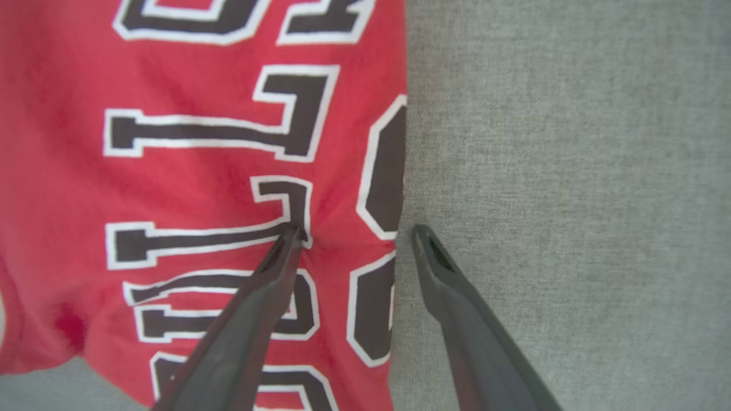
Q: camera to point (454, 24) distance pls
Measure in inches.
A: 3.3
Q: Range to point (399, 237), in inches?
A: 3.9
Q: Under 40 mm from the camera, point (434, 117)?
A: nope
